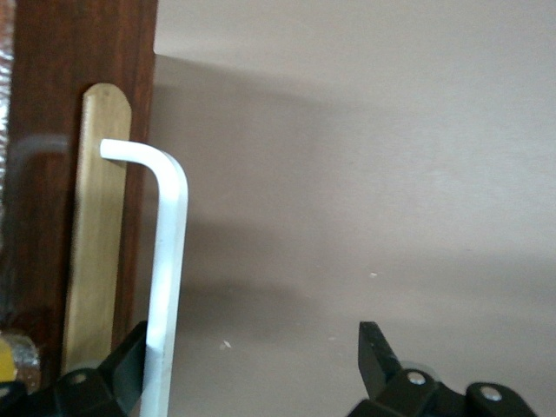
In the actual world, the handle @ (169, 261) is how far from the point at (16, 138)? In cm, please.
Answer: 6.1 cm
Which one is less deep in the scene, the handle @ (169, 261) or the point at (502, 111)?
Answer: the handle @ (169, 261)
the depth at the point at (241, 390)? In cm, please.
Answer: 28.3 cm
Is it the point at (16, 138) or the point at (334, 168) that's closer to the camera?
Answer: the point at (16, 138)
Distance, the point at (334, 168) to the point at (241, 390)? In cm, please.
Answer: 20.2 cm
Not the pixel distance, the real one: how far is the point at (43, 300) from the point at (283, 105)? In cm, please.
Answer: 21.1 cm
